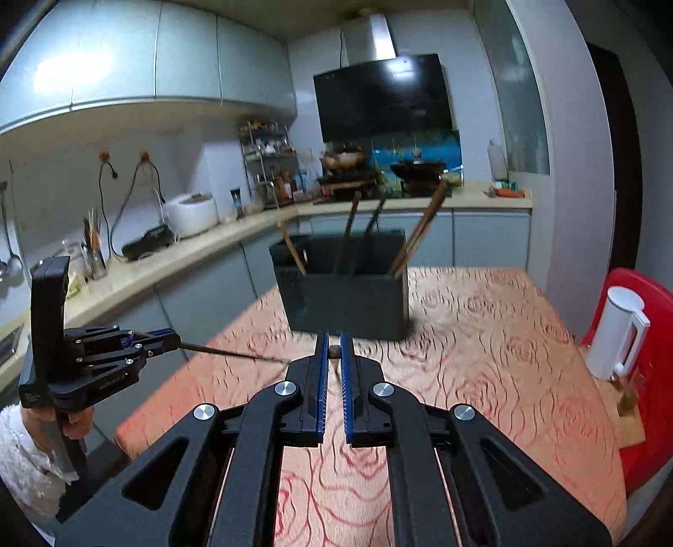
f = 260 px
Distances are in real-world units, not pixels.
The distance of the point at (200, 264) from the point at (264, 256) is about 367 mm.
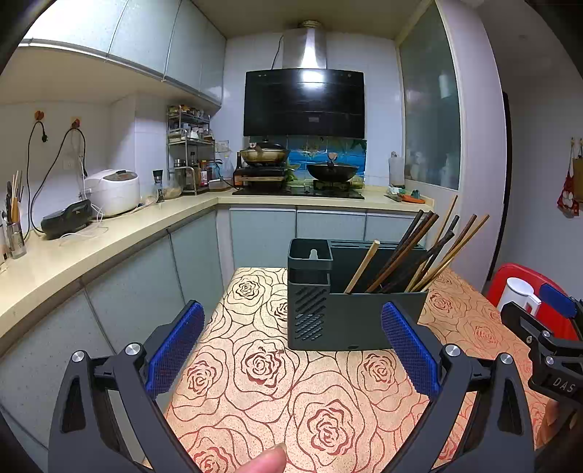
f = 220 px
The distance of the point at (261, 270) from the point at (478, 249) is about 1033 mm.
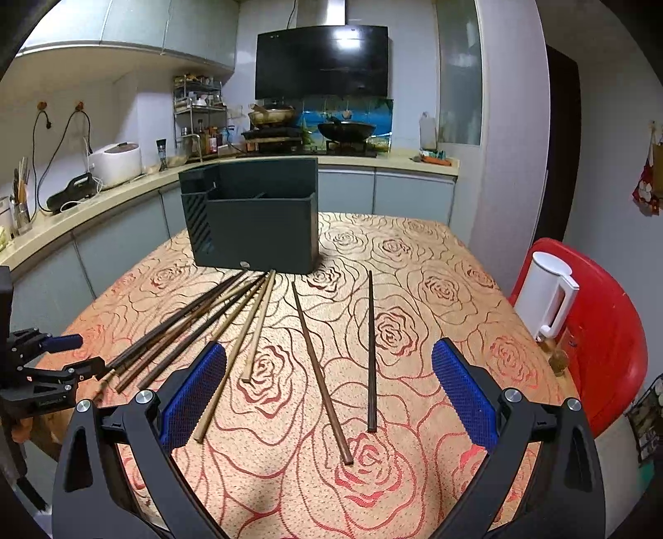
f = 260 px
The distance of the point at (473, 217) from the point at (119, 227) is about 1293 mm.
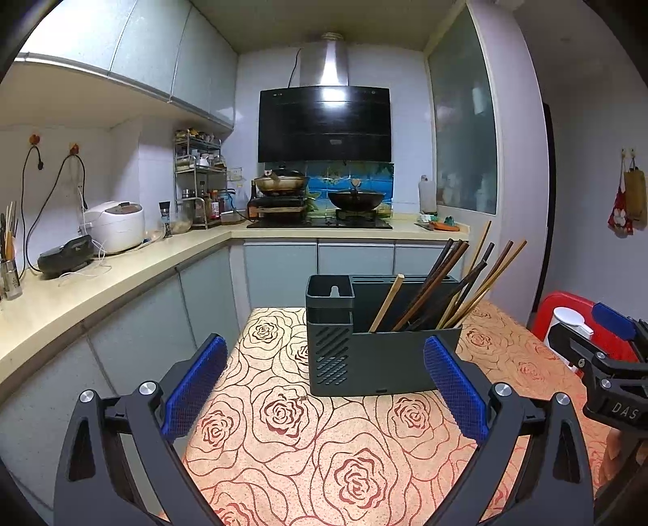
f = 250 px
The distance of the point at (366, 255) from the point at (408, 72) is about 1428 mm.
